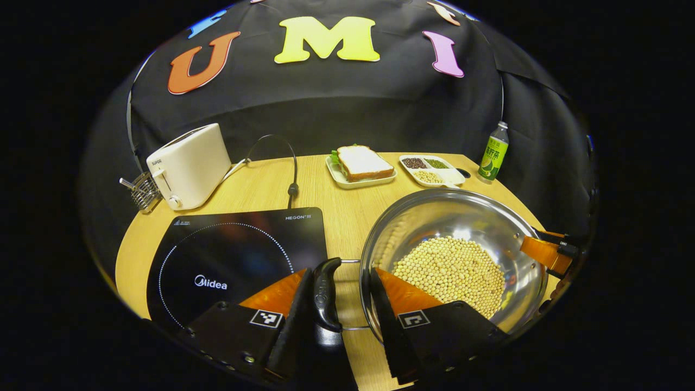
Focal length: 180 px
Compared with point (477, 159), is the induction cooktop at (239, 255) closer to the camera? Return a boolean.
true

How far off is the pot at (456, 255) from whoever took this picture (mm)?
about 196 mm

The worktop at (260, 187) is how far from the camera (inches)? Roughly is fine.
about 14 in

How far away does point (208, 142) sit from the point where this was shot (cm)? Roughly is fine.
about 29 cm

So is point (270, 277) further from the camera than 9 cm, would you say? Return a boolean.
true

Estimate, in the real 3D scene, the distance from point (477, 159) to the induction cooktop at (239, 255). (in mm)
about 834 mm

